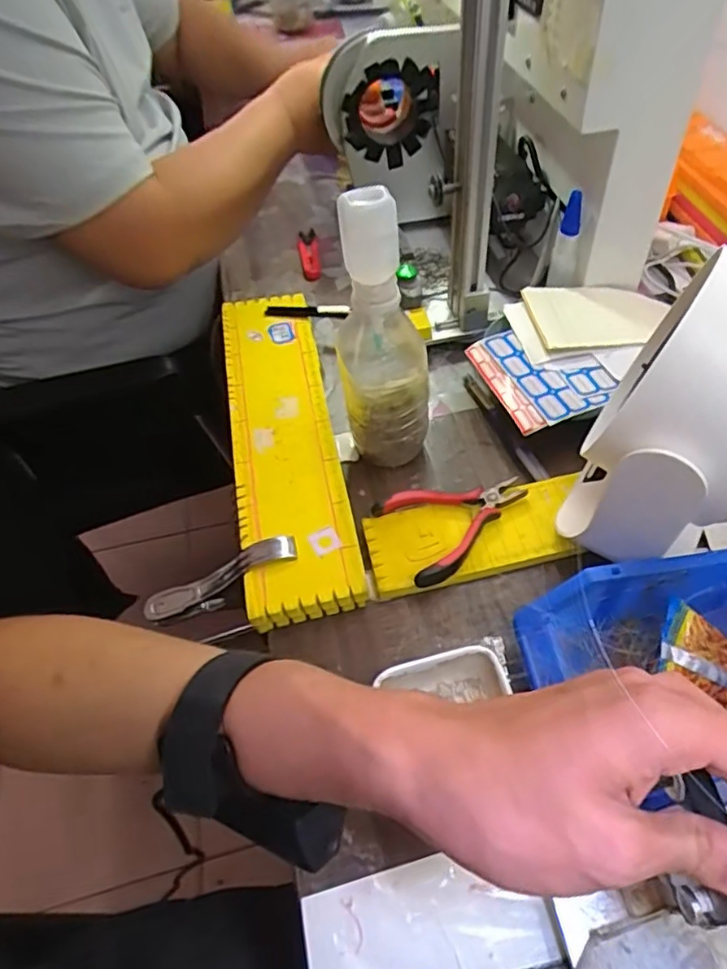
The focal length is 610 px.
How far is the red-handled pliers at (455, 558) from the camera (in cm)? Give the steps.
Edges: (375, 516), (527, 489)
Physical size across the line of sight ≈ 11.9 cm
Size in the image = √((527 - 375)² + (516 - 489)²) = 154 px
Depth = focal length × physical size / size in the image = 610 × 11.9 / 154 = 47.1 cm
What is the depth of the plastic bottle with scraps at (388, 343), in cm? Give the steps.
Edges: (347, 190), (400, 466)
Physical size across the line of sight ≈ 20.8 cm
Size in the image = √((400 - 347)² + (466 - 190)²) = 281 px
Depth = focal length × physical size / size in the image = 610 × 20.8 / 281 = 45.2 cm
